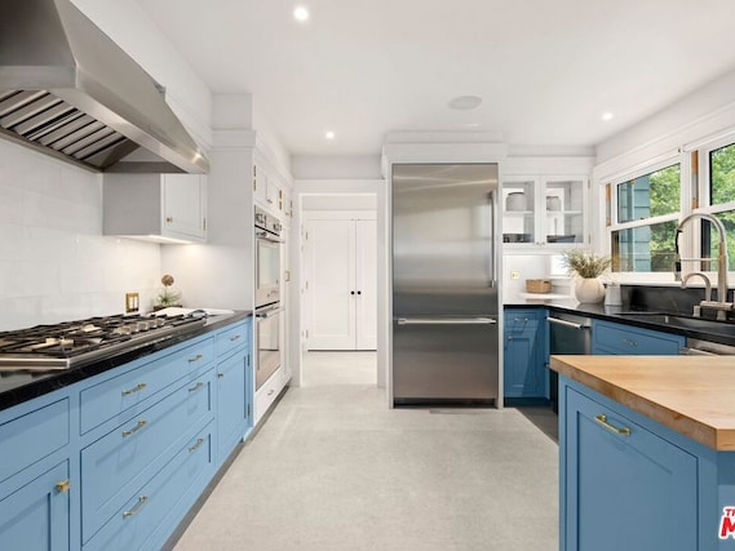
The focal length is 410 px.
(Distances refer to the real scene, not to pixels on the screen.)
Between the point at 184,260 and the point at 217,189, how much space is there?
0.55 metres

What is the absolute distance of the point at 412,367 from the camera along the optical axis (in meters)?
3.64

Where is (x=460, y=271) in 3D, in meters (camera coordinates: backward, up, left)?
(-3.58, 0.03, -0.81)

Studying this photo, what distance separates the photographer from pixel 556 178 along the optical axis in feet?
13.5

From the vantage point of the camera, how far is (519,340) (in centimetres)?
365

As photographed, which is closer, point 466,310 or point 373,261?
point 466,310

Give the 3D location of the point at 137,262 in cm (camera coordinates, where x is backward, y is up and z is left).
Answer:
(-254, 8, 141)

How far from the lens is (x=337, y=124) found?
3.52 meters

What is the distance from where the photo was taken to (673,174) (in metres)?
3.19

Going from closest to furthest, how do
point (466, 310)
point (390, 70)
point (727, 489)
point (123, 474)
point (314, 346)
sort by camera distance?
point (727, 489), point (123, 474), point (390, 70), point (466, 310), point (314, 346)

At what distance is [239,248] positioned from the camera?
2.90 meters

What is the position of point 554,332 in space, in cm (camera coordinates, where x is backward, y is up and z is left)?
(-348, -48, -158)

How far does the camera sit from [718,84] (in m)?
2.68

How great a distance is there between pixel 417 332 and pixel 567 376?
245 cm

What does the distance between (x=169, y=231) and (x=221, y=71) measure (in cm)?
114

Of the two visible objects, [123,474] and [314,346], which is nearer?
[123,474]

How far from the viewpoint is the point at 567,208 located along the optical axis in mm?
4192

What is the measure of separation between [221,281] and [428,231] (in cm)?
175

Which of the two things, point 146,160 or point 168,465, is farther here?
point 146,160

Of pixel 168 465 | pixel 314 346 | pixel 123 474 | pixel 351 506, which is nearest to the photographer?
pixel 123 474

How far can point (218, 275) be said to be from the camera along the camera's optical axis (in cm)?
289

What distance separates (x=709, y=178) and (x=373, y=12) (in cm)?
256

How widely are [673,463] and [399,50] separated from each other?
7.68 ft
